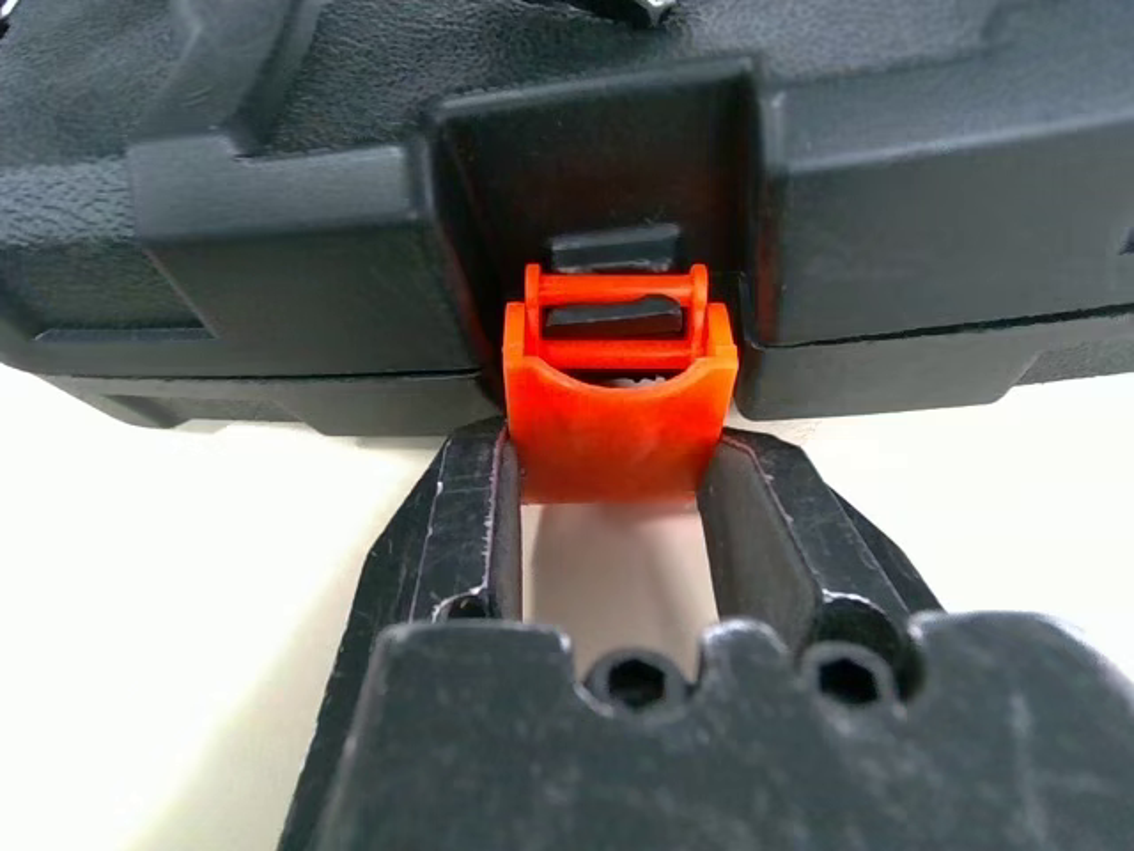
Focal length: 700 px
5 cm wide hole, the orange latch at pixel (x=592, y=442) pass or not
(yes/no)
Answer:
Yes
Tell me how far into the scene the orange latch at pixel (x=592, y=442) sits, measured from the camera. (Unit: cm)
Answer:
8.5 cm.
